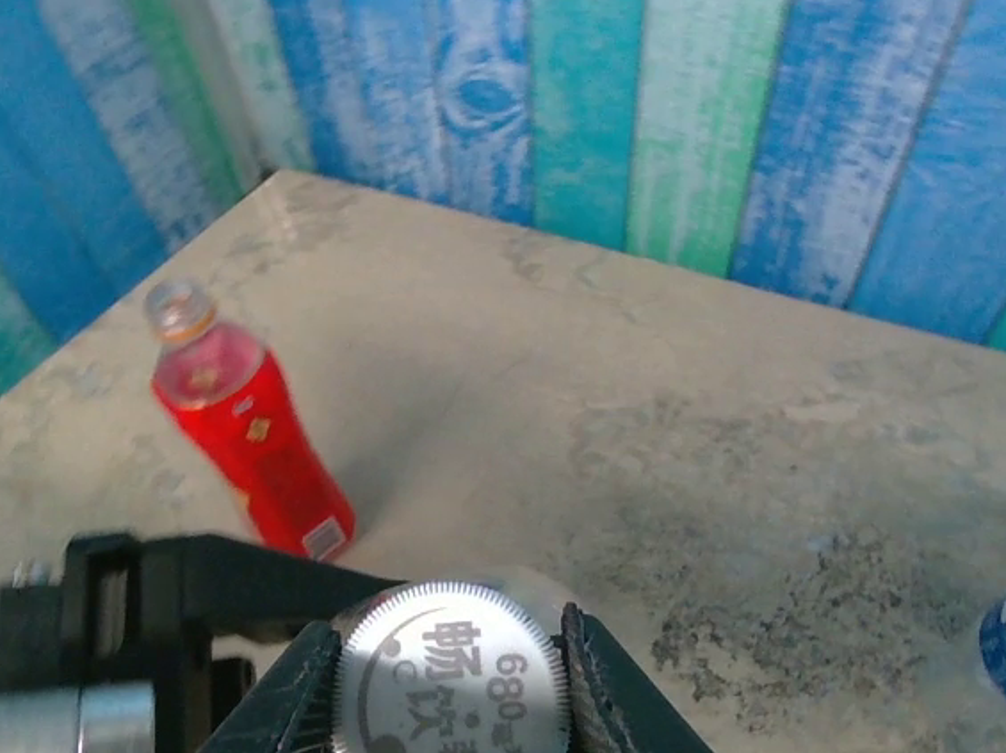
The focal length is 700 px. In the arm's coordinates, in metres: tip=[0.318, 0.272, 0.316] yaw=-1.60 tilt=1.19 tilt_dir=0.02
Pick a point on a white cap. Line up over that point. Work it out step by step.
White cap: pixel (435, 680)
Spot straight below the gripper: (452, 655)
Error right in the image: about 0.001 m
Error up in the image: about -0.011 m
Image right, in the arm's axes = (cos(yaw), sin(yaw)) = (cos(-1.60), sin(-1.60)) = (-0.029, -1.000)
Image up, in the arm's axes = (-sin(yaw), cos(yaw)) = (1.000, -0.029)
Move = error right * image right + error up * image up = 0.001 * (-0.029, -1.000) + (-0.011) * (1.000, -0.029) = (-0.011, -0.001) m
New position = tip + move = (0.318, 0.272) + (-0.011, -0.001) = (0.307, 0.271) m
Length of the move = sqrt((-0.011)^2 + (-0.001)^2) = 0.011 m
Lined up before the move (within 0.02 m)? 0.011 < 0.02, so yes
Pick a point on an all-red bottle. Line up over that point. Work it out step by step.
All-red bottle: pixel (218, 378)
Spot straight below the gripper: (452, 655)
Error right in the image: about -0.133 m
Error up in the image: about 0.194 m
Image right, in the arm's axes = (cos(yaw), sin(yaw)) = (cos(-1.60), sin(-1.60)) = (-0.029, -1.000)
Image up, in the arm's axes = (-sin(yaw), cos(yaw)) = (1.000, -0.029)
Move = error right * image right + error up * image up = -0.133 * (-0.029, -1.000) + 0.194 * (1.000, -0.029) = (0.198, 0.127) m
New position = tip + move = (0.318, 0.272) + (0.198, 0.127) = (0.516, 0.399) m
Length of the move = sqrt(0.198^2 + 0.127^2) = 0.235 m
Lined up before the move (within 0.02 m)? 0.235 >= 0.02, so no
